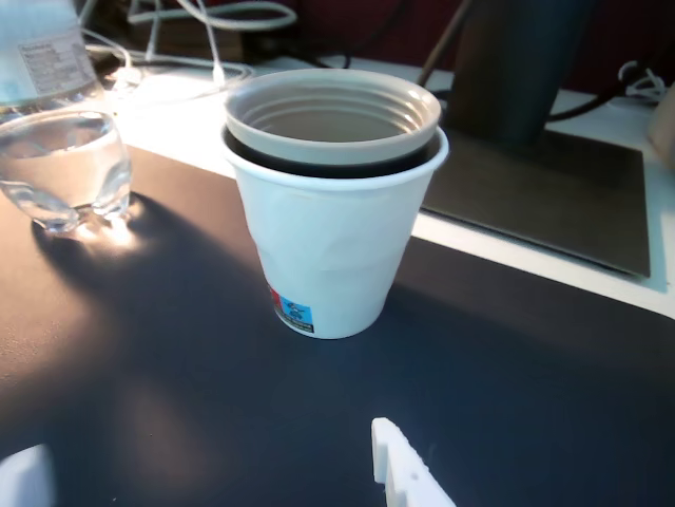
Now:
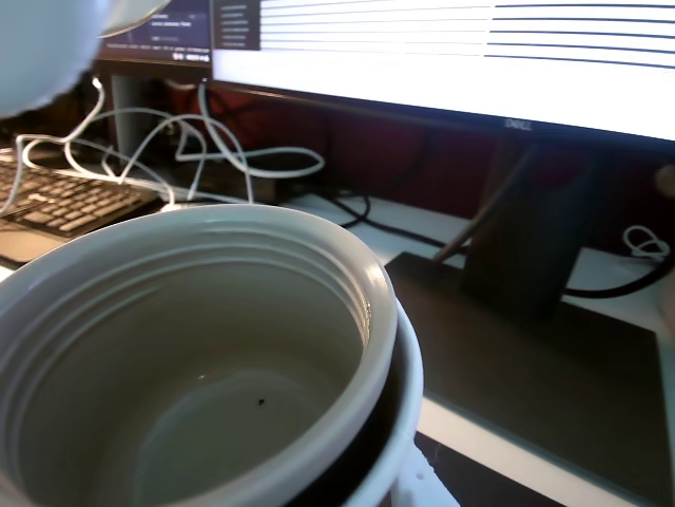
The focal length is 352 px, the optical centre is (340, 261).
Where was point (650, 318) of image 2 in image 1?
[637, 143]
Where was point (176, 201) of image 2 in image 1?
[133, 64]
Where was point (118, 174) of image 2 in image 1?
hidden
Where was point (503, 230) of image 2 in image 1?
[493, 43]
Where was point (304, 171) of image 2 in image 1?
[276, 23]
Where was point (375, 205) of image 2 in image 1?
[355, 63]
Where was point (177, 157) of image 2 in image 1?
[130, 19]
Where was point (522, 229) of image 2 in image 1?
[513, 38]
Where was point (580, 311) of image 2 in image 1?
[565, 137]
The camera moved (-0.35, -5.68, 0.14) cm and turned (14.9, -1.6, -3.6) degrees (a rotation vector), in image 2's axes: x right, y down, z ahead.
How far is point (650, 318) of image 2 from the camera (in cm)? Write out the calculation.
In image 1: (637, 143)
Lens distortion: too large to triangulate
Depth by eye ≈ 30.3 cm
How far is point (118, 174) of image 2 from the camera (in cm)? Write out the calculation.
In image 1: hidden, so can't triangulate
Depth by eye ≈ 55.8 cm
